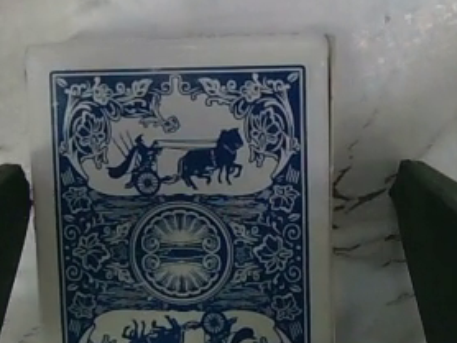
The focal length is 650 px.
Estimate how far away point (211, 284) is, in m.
0.138
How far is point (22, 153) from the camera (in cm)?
15.9
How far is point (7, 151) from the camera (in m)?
0.159
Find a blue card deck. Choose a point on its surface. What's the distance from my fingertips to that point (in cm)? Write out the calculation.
Where the fingertips would meet: pixel (211, 180), depth ≈ 14.9 cm
Blue card deck: pixel (180, 150), depth ≈ 13.7 cm
Forward = object depth - fingertip depth = 13.7 - 14.9 = -1.2 cm
Right of the fingertips ≈ -0.6 cm
Down from the fingertips ≈ -0.8 cm
Total distance = √(forward² + right² + down²) = √((-1.2)² + (-0.6)² + (-0.8)²) = 1.6 cm
